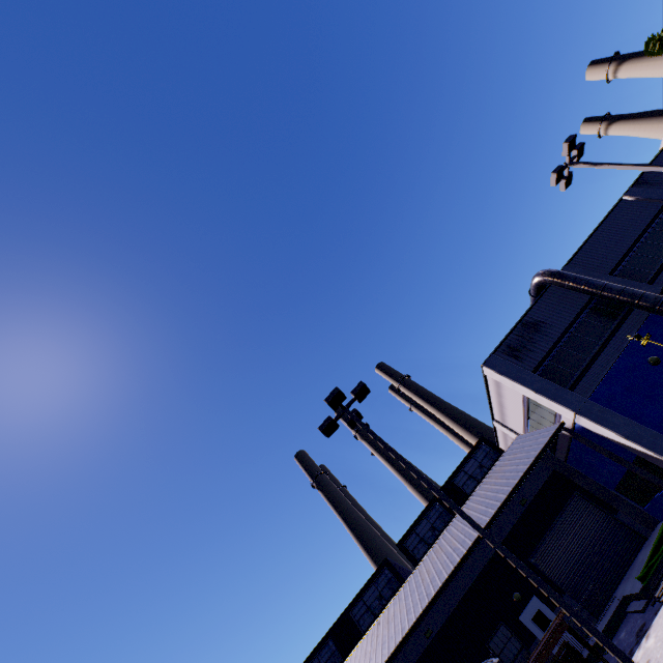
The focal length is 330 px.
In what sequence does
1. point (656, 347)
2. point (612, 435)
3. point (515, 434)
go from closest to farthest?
1. point (612, 435)
2. point (656, 347)
3. point (515, 434)

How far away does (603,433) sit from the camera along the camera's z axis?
15.7m

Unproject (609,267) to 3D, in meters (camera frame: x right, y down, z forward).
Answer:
(16.93, -3.88, 20.17)

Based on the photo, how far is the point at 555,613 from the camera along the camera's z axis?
57.8ft

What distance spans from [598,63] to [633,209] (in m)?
40.8

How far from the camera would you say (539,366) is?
726 inches

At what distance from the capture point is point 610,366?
16.7 meters

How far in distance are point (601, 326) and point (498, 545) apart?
51.9 ft

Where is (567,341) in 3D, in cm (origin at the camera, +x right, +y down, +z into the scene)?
(1332, 56, 1873)

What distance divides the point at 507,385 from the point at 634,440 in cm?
585

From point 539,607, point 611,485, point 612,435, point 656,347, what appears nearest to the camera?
point 612,435

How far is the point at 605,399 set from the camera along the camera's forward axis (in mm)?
16172

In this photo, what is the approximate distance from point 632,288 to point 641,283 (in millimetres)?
1713

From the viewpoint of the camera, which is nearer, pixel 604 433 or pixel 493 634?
pixel 604 433

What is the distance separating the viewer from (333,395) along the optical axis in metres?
11.8

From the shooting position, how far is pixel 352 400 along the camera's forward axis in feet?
41.7

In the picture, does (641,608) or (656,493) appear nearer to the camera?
(641,608)

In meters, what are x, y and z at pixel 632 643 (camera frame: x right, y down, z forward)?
(10.65, 11.06, 11.73)

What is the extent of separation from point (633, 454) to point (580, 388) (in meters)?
3.47

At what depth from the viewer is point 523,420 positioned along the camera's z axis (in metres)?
21.6

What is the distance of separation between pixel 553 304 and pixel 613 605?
604 inches

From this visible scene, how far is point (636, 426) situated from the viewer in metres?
14.9

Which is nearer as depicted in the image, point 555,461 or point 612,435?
point 612,435
